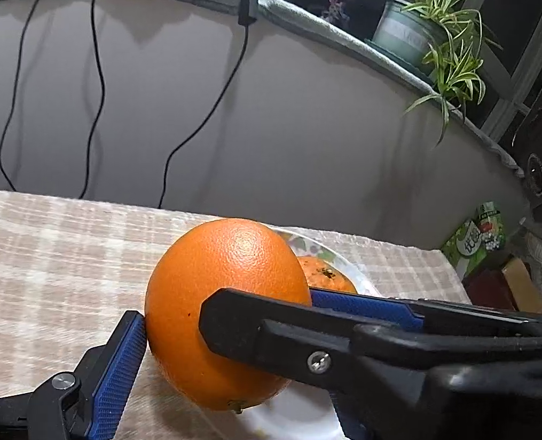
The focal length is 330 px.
- Please identify which of the surface at <20, 204> and the surface at <151, 364> is nearest the camera.
- the surface at <151, 364>
- How much extra distance from the camera does the surface at <442, 205> have compared with the surface at <37, 332>, in metres?
- 0.561 m
- Depth to the surface at <397, 200>, please. Give it in metres.
- 0.637 m
- farther from camera: the surface at <13, 102> or the surface at <358, 68>?
- the surface at <358, 68>
- Not the pixel distance, the real one: how far is the surface at <20, 204> from the surface at <37, 332>, in metres?
- 0.108 m
